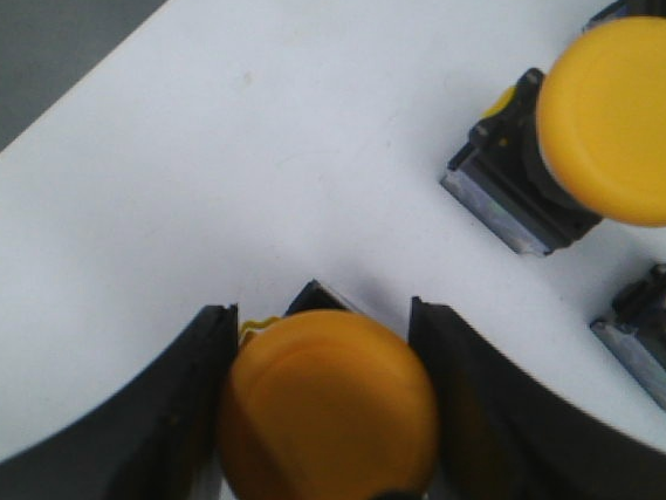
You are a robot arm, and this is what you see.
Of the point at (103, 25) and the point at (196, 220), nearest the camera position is the point at (196, 220).
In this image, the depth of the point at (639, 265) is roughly 0.177 meters.
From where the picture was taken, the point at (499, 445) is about 0.079 meters away.
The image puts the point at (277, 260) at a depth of 0.173 meters.
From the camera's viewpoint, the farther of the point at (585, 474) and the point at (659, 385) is the point at (659, 385).
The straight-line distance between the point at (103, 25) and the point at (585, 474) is 1.087 meters.
